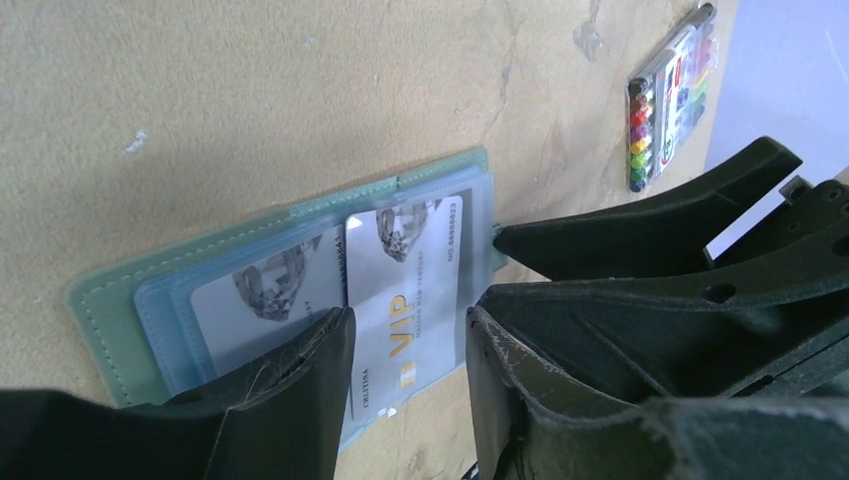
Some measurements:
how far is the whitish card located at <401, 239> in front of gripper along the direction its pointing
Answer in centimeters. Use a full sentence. Looking down the gripper's axis, the fingertips are behind the whitish card located at <401, 239> by 3.1 centimeters.
